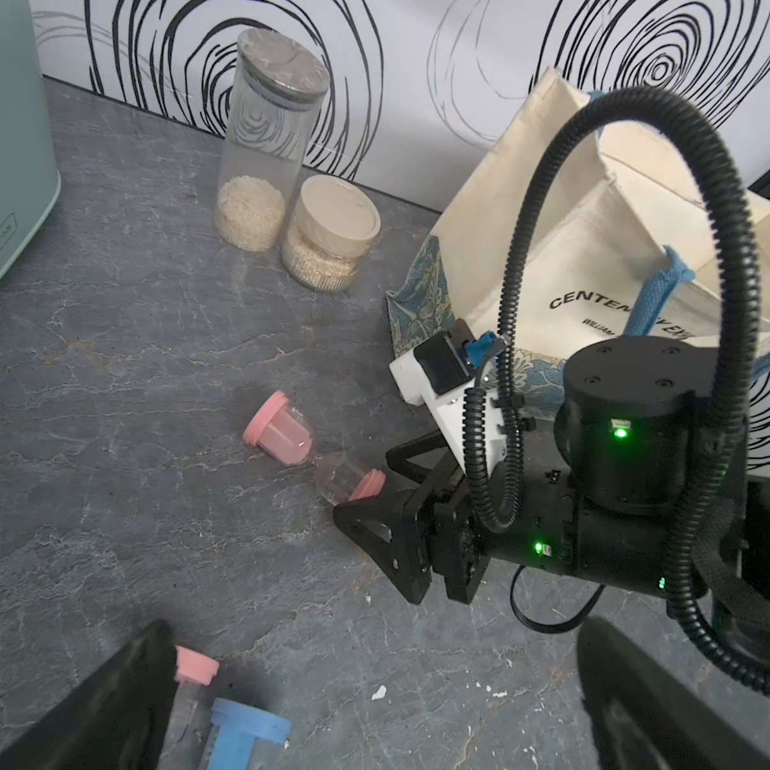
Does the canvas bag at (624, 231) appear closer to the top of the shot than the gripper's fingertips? Yes.
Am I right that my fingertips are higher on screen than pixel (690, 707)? Yes.
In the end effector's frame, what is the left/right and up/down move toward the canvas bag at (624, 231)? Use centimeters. The alignment correction needed for the canvas bag at (624, 231) in the gripper's frame is 15.6cm to the right and 4.9cm up.
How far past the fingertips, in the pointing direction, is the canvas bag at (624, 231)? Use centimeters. Looks like 21.8cm.
